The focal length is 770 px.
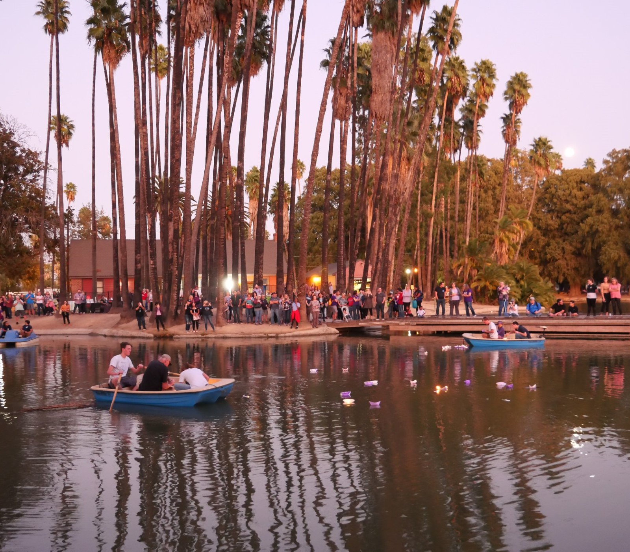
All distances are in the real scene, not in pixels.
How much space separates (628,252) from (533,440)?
221 feet

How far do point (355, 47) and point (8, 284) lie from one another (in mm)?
34074

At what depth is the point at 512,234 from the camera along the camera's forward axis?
62375 millimetres

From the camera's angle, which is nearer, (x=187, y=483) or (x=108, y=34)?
(x=187, y=483)

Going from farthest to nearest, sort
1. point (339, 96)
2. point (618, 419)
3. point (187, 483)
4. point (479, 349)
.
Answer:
point (339, 96)
point (479, 349)
point (618, 419)
point (187, 483)

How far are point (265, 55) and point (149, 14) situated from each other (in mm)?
7287

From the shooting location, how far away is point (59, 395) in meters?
19.0

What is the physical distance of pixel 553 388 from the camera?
18.8m

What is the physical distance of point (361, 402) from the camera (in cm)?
1723

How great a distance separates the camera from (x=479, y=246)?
185 feet

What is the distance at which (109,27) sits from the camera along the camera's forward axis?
1832 inches

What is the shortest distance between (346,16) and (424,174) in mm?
39684

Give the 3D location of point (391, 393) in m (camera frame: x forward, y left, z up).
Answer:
(18.48, -1.85, -2.84)

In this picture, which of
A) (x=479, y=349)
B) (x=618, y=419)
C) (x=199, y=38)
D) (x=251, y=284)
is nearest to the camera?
(x=618, y=419)

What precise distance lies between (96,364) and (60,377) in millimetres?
3376

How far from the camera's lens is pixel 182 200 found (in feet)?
235

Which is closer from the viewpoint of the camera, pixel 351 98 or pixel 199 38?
pixel 199 38

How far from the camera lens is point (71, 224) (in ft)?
232

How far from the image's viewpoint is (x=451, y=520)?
923 cm

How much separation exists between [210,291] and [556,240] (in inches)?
1683

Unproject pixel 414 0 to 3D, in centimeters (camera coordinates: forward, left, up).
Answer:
(4438, -579, 1594)

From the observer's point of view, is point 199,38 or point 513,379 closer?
point 513,379

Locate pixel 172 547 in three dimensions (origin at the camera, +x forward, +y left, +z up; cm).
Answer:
(845, 158, -300)
